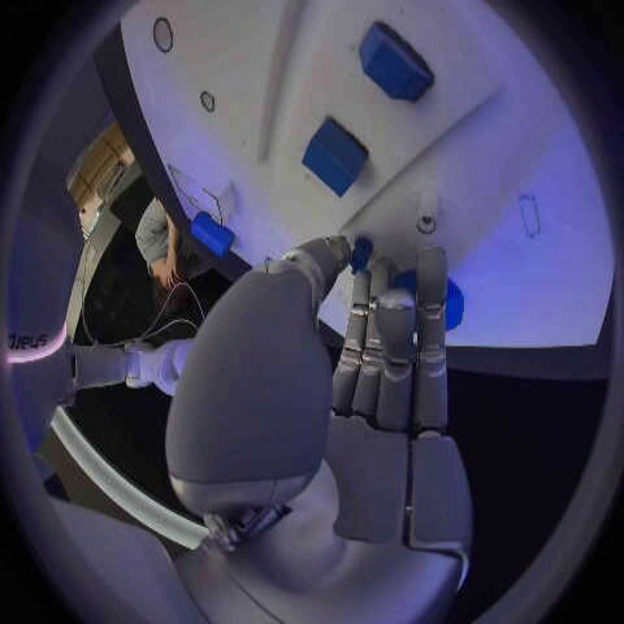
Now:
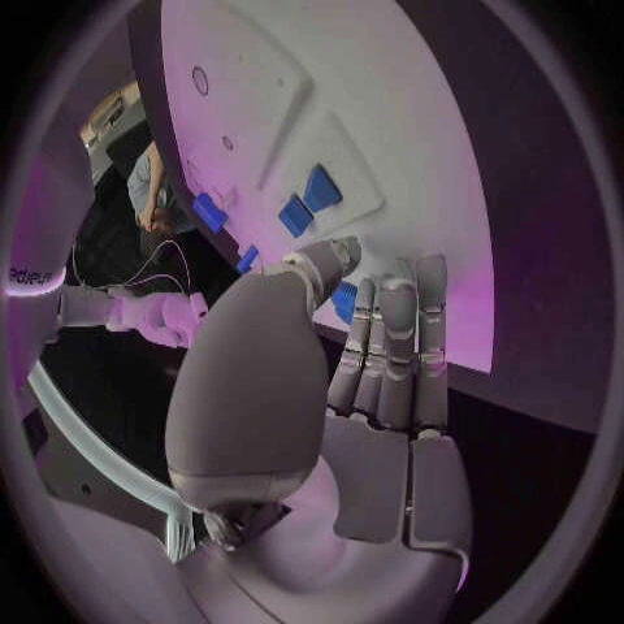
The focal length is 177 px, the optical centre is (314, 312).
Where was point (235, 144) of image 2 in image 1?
[218, 94]
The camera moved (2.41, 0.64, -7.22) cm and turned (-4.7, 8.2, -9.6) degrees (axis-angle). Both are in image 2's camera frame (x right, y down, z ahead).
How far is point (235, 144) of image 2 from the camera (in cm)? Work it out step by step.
In image 1: (218, 94)
Lens distortion: too large to triangulate
Depth by eye ≈ 11.6 cm
